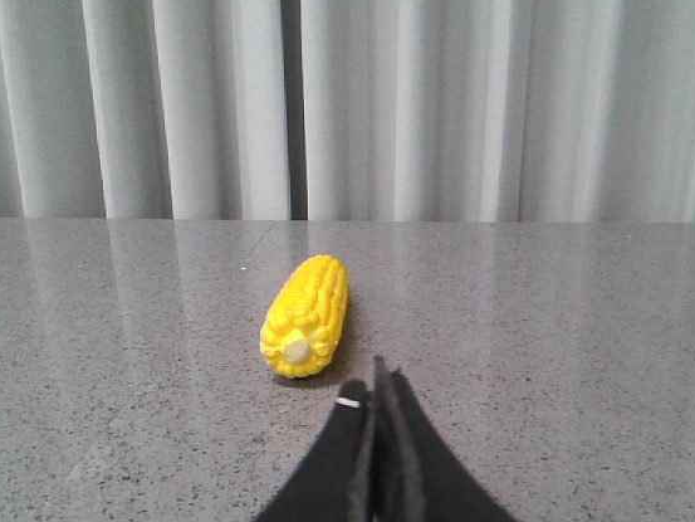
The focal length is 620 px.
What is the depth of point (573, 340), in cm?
43.5
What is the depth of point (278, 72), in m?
0.749
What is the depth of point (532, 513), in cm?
26.5
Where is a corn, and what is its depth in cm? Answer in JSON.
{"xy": [300, 332], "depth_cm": 36.1}
